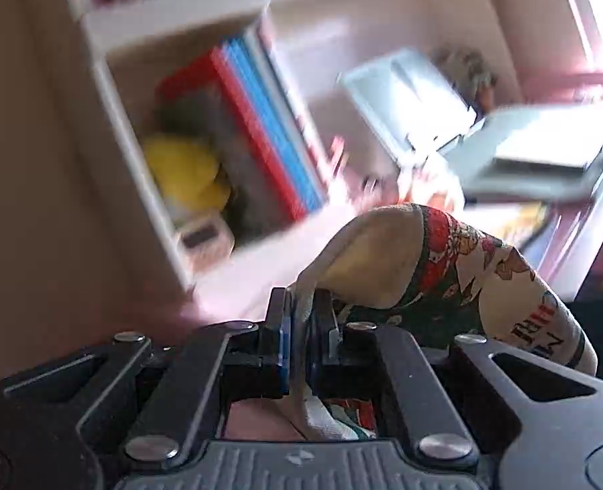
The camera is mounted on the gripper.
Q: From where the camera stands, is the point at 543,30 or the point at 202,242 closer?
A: the point at 202,242
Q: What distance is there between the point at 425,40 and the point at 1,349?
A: around 48.8 inches
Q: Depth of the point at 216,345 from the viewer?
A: around 3.7 inches
